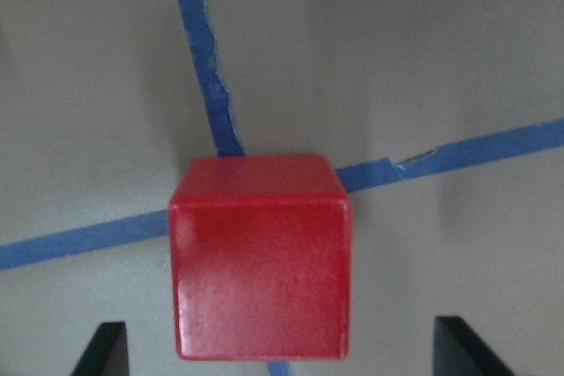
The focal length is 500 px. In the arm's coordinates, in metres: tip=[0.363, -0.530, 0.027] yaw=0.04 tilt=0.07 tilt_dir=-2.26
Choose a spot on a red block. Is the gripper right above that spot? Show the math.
Red block: pixel (260, 224)
Going straight down, the gripper lands at: (277, 331)
Gap right in the image ≈ -0.004 m
Gap up in the image ≈ 0.041 m
Image right, in the arm's axes = (cos(yaw), sin(yaw)) = (cos(0.04), sin(0.04)) = (0.999, 0.040)
Image up, in the arm's axes = (-sin(yaw), cos(yaw)) = (-0.040, 0.999)
Move = gap right * image right + gap up * image up = -0.004 * (0.999, 0.040) + 0.041 * (-0.040, 0.999) = (-0.006, 0.041) m
Goal = tip + move = (0.363, -0.530) + (-0.006, 0.041) = (0.357, -0.489) m
Length of the move = sqrt((-0.006)^2 + 0.041^2) = 0.041 m
Lined up (within 0.02 m)? 0.041 >= 0.02, so no
